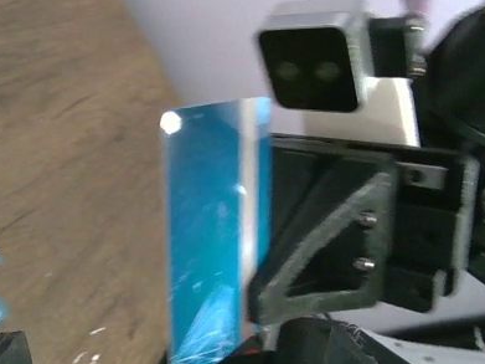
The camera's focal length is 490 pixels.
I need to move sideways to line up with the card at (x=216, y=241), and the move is 12 millimeters to the right.
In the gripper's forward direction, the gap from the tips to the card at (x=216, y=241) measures 56 millimeters.
